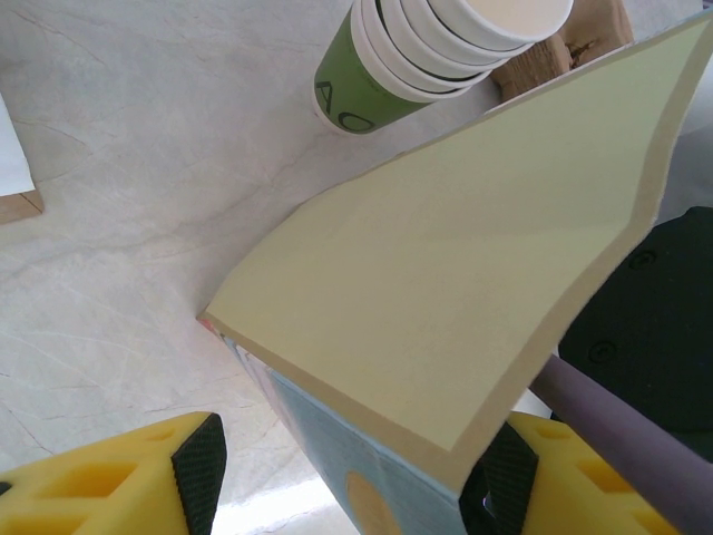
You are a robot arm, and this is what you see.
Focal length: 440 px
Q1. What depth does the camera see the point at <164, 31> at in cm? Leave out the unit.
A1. 29.3

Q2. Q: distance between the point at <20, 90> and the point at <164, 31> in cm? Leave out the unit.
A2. 9.6

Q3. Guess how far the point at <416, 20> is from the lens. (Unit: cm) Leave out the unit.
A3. 20.3

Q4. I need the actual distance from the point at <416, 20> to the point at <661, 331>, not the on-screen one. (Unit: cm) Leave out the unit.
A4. 17.3

